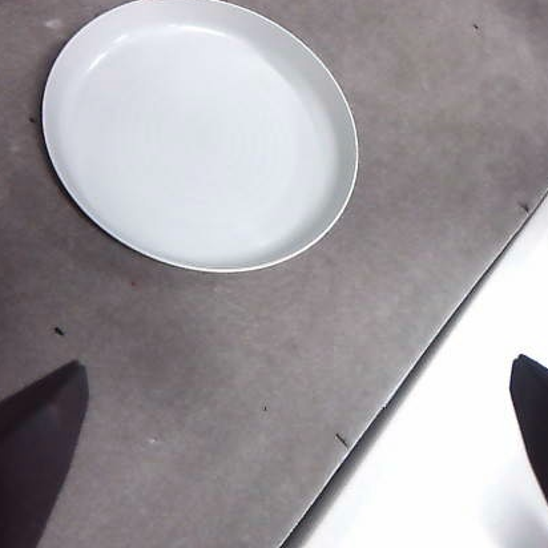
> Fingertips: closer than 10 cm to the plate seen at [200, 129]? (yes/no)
no
